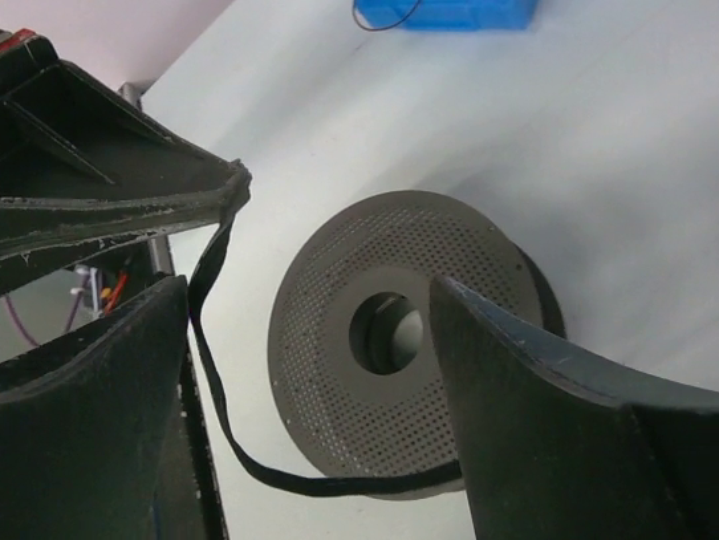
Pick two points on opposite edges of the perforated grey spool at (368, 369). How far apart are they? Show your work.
Physical span: about 19.6 cm
Edges: (311, 460), (470, 208)
Span in the image = sqrt((470 - 311)^2 + (460 - 208)^2) = 298 px
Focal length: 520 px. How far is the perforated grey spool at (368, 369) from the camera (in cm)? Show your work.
Distance from the camera = focal length * physical span / span in the image = 520 * 19.6 / 298 = 34.2 cm
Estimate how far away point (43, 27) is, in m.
0.718
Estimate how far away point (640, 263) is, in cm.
32.3
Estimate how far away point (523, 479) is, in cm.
8.5
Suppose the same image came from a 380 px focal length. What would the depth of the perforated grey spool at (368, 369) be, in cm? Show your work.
Distance from the camera = focal length * physical span / span in the image = 380 * 19.6 / 298 = 25.0 cm
